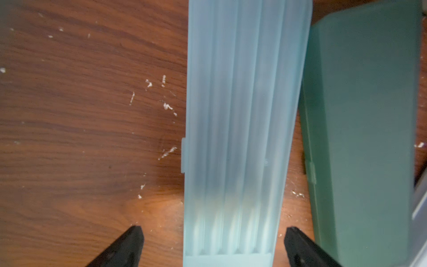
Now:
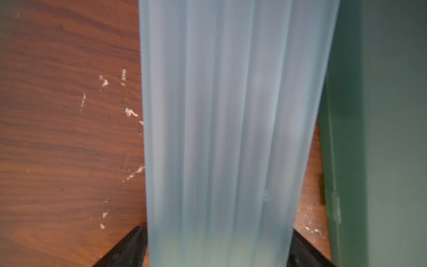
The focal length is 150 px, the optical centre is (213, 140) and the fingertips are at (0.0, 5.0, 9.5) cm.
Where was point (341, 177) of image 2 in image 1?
[314, 149]
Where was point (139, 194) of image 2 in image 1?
[170, 169]
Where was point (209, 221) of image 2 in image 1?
[226, 182]
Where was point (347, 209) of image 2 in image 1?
[319, 171]
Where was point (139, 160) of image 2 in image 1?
[172, 142]
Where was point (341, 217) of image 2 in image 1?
[316, 179]
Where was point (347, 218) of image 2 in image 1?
[319, 178]
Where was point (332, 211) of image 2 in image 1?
[310, 176]
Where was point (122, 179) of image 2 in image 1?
[158, 157]
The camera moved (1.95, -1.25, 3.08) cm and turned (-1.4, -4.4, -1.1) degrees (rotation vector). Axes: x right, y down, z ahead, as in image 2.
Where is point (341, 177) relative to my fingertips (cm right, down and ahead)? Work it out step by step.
Same point in image 1: (314, 149)
Lens distortion: small
Corrected for the turn = (314, 149) rotated by (1.4, 4.4, 1.1) degrees = (331, 148)
Shift in y = 148 - 177 = -29 px
Pixels from centre = 148 - 140 = 8 px
Depth = (focal length × move down - pixels from centre × move ahead) / shift = (150 × (-1.25) - 8 × 3.08) / (-29) = (-187.5 - 24.64) / (-29) = -212.14 / (-29) = 7.3 cm
Right of the camera = (x - centre x) × depth / focal length = (341 - 213) × 7.3 / 150 = 6.2 cm
Down from the camera = (y - centre y) × depth / focal length = (177 - 140) × 7.3 / 150 = 1.8 cm
From the fingertips = (right, down, depth) - fingertips = (6.2, 1.8, 7.3) - (0.0, 5.0, 9.5) = (6.2, -3.2, -2.2) cm
Between the fingers? no
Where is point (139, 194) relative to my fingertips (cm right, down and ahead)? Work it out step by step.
Same point in image 1: (170, 169)
Lens distortion: small
Corrected for the turn = (170, 169) rotated by (1.4, 4.4, 1.1) degrees = (182, 164)
Shift in x = 182 - 139 = 43 px
Pixels from centre = 182 - 213 = -31 px
Depth = (focal length × move right - pixels from centre × move ahead) / shift = (150 × 1.95 - (-31) × 3.08) / 43 = (292.5 - (-95.48)) / 43 = 387.98 / 43 = 9.0 cm
Right of the camera ≈ -4.5 cm
Down from the camera ≈ 3.0 cm
From the fingertips = (right, down, depth) - fingertips = (-4.5, 3.0, 9.0) - (0.0, 5.0, 9.5) = (-4.5, -2.0, -0.5) cm
Between the fingers? no
